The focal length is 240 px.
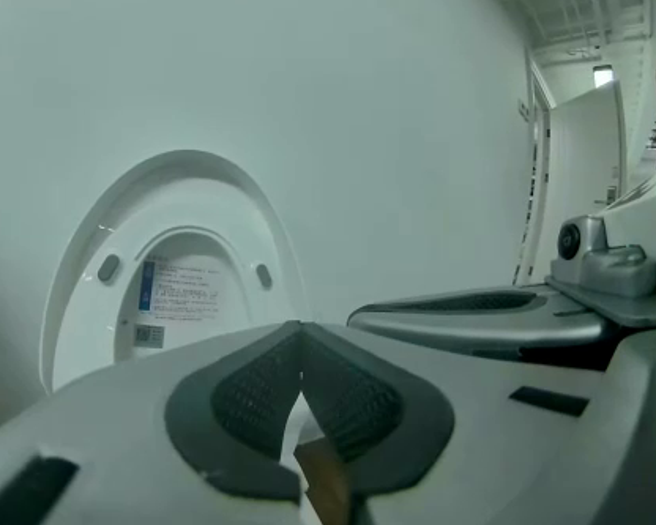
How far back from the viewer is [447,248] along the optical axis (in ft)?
2.850

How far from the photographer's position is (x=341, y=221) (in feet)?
1.829

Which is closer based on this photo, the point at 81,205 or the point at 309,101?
the point at 81,205

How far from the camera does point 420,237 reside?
29.68 inches

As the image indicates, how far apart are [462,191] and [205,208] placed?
2.963 feet

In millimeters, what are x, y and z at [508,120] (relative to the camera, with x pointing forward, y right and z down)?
(1035, 1060, -733)

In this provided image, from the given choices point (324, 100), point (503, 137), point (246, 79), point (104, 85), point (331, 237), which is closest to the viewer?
point (104, 85)

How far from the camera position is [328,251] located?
22.20 inches

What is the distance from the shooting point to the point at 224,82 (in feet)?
1.038

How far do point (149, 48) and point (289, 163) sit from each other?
34.3cm

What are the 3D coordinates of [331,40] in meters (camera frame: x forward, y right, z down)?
(0.397, 0.024, -0.506)

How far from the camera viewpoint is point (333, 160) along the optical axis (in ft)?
1.625

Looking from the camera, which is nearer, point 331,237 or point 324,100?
point 324,100

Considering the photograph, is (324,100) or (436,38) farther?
(436,38)

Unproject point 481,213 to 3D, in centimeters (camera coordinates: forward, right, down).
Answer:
(99.2, 70.8, -19.3)

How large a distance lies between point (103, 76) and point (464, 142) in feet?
3.568

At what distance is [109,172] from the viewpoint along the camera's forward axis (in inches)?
10.35

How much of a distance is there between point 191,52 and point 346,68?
0.351 m

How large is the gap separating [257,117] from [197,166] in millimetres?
150

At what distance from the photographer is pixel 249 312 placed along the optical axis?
16.74 inches

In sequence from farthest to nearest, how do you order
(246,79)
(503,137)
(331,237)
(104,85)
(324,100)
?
(503,137) → (331,237) → (324,100) → (246,79) → (104,85)

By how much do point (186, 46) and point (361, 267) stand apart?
0.634 m

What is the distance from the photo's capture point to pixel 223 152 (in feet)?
1.172
